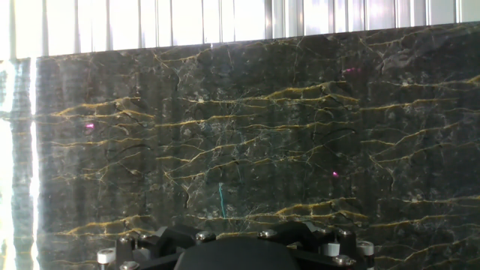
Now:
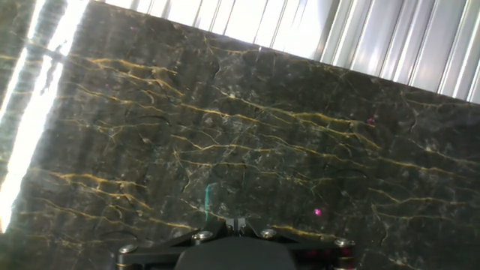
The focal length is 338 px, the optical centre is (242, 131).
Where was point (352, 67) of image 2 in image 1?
[305, 33]
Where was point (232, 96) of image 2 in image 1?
[201, 100]
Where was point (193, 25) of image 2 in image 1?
[140, 46]
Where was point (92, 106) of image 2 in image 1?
[72, 157]
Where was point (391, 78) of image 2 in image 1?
[346, 29]
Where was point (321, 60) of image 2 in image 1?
[273, 36]
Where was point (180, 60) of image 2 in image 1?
[139, 84]
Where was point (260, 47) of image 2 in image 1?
[211, 45]
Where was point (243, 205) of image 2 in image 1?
[248, 199]
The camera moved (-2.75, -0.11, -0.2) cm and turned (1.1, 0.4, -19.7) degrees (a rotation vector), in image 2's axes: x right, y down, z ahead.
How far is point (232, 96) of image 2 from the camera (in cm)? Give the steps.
Match in image 1: (201, 100)
Lens distortion: small
With the camera's turn undone = (201, 100) rotated by (-1.1, -0.4, 19.7) degrees = (210, 94)
Parallax in x = 210 - 232 = -22 px
Pixels from centre = 210 - 242 = -32 px
Depth = (focal length · move right - pixels from centre · move ahead) / parallax = (338 · (-2.75) - (-32) · (-0.2)) / (-22) = (-929.5 - 6.4) / (-22) = -935.9 / (-22) = 42.5 cm
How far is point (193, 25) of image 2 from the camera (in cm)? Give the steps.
Match in image 1: (140, 46)
Lens distortion: small
With the camera's turn undone = (140, 46) rotated by (-1.1, -0.4, 19.7) degrees = (171, 23)
Parallax in x = 171 - 193 = -22 px
Pixels from centre = 171 - 242 = -71 px
Depth = (focal length · move right - pixels from centre · move ahead) / parallax = (338 · (-2.75) - (-71) · (-0.2)) / (-22) = (-929.5 - 14.2) / (-22) = -943.7 / (-22) = 42.9 cm
